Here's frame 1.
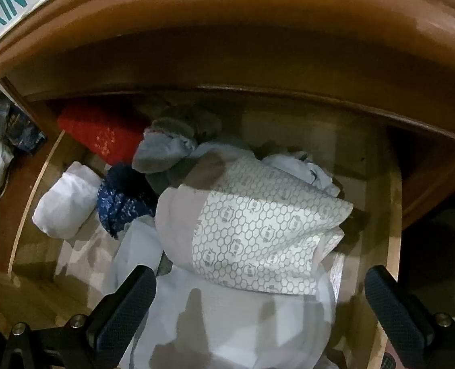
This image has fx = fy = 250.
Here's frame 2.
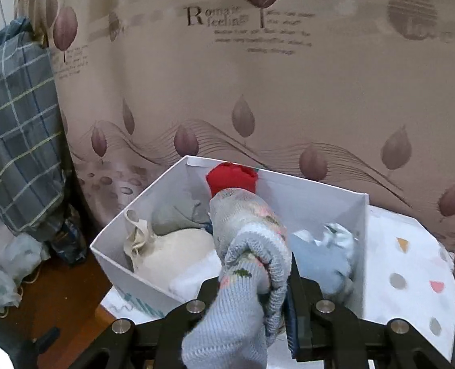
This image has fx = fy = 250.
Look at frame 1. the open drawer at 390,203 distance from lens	153 mm
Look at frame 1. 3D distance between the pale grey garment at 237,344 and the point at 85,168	244 mm
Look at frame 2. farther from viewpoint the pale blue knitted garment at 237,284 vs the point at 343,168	the point at 343,168
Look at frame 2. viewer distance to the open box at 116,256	286 mm
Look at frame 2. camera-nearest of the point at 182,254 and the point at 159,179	the point at 182,254
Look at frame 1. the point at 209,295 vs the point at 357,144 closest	the point at 209,295
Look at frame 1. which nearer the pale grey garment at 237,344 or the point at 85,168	the pale grey garment at 237,344
